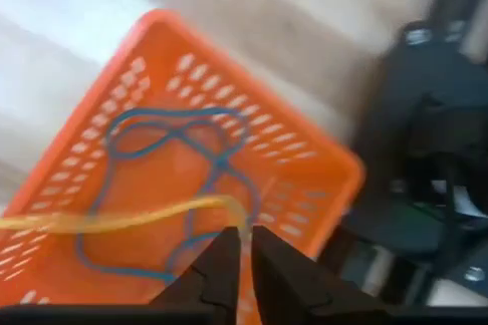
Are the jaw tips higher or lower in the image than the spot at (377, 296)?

higher

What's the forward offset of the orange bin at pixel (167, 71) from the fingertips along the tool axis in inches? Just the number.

2.8

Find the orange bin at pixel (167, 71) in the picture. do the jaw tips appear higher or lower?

lower

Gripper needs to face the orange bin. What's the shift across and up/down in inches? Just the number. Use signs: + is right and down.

[-1.3, -2.0]

